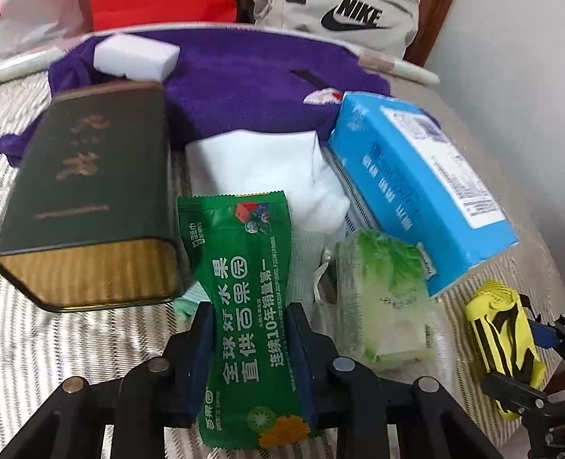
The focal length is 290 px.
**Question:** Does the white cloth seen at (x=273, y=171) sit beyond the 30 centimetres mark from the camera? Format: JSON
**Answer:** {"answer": false}

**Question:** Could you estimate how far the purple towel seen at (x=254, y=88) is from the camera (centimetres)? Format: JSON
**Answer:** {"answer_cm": 27.3}

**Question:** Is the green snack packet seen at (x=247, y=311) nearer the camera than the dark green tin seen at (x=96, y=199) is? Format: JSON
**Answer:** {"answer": false}

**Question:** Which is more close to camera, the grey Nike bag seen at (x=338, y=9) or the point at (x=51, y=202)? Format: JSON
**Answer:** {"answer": "point at (x=51, y=202)"}

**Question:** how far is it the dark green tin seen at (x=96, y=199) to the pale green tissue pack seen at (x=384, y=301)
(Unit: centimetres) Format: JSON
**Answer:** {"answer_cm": 13.8}

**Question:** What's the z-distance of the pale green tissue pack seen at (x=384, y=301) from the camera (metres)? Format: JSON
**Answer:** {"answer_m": 0.136}

